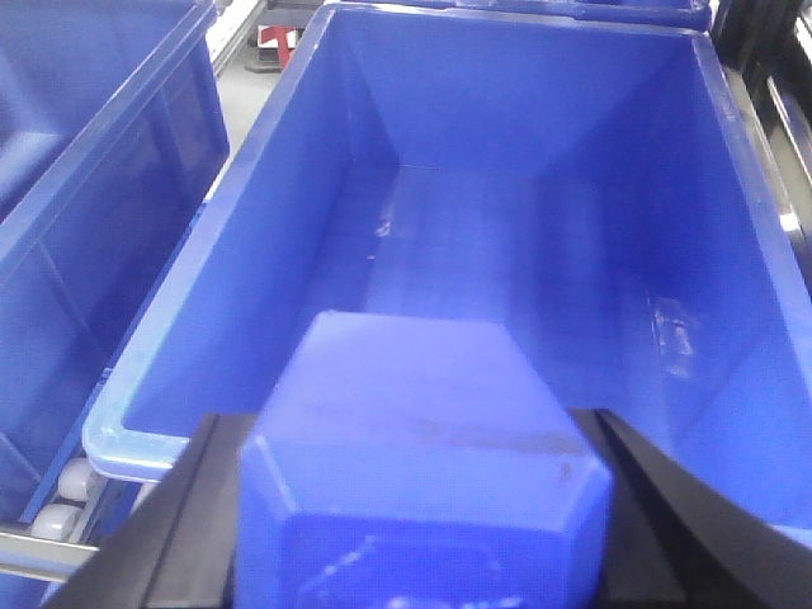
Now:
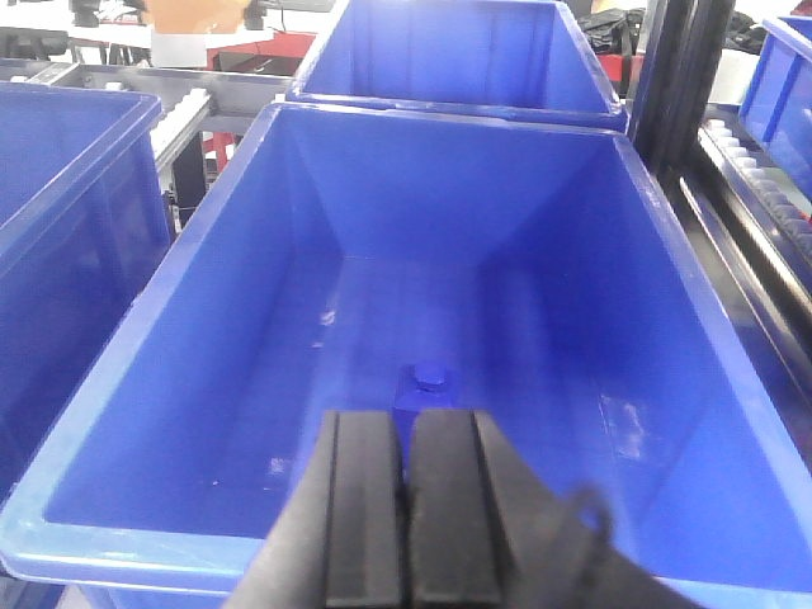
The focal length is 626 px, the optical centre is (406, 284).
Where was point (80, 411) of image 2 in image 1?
[150, 328]
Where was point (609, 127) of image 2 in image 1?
[689, 26]
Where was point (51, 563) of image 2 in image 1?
[130, 465]
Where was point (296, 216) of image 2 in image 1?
[352, 124]
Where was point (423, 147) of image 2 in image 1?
[483, 51]
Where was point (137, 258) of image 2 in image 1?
[200, 167]
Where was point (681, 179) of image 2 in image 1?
[770, 77]
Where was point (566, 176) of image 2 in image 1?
[637, 81]
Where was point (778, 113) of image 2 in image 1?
out of view
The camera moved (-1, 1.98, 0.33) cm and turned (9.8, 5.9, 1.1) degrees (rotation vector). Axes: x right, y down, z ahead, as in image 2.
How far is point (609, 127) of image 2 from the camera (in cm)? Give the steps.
Same point in image 1: (689, 26)
Lens distortion: small
Corrected for the turn = (689, 26) rotated by (-9.8, -5.9, -1.1) degrees = (599, 147)
Disparity in y = 147 - 127 = 20 px
Pixels from centre = 147 - 284 = -137 px
Depth = (focal length * move down - pixels from centre * move ahead) / disparity = (626 * 1.98 - (-137) * 0.33) / 20 = (1239.48 - (-45.21)) / 20 = 1284.69 / 20 = 64.2 cm
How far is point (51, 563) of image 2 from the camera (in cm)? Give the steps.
Same point in image 1: (130, 465)
Lens distortion: small
Corrected for the turn = (130, 465) rotated by (-9.8, -5.9, -1.1) degrees = (31, 609)
Disparity in y = 609 - 563 = 46 px
Pixels from centre = 609 - 284 = 325 px
Depth = (focal length * move down - pixels from centre * move ahead) / disparity = (626 * 1.98 - 325 * 0.33) / 46 = (1239.48 - 107.25) / 46 = 1132.23 / 46 = 24.6 cm
